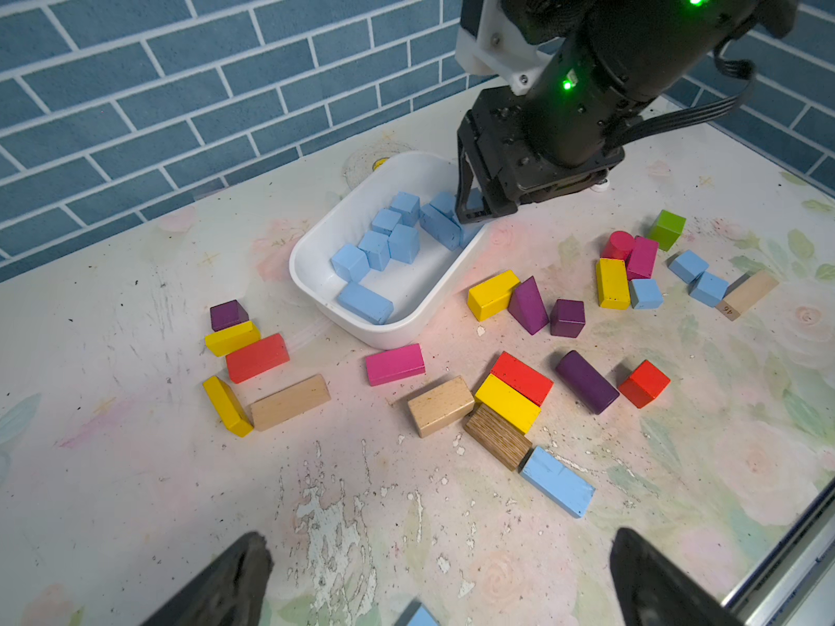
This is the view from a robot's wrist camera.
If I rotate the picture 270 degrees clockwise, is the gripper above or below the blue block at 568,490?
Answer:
Below.
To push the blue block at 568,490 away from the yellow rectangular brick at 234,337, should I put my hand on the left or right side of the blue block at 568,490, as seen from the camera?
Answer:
Left.
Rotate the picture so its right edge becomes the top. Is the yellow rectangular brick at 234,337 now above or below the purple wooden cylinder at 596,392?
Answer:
Below.
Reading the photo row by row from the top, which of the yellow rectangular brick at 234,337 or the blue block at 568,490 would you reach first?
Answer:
The yellow rectangular brick.
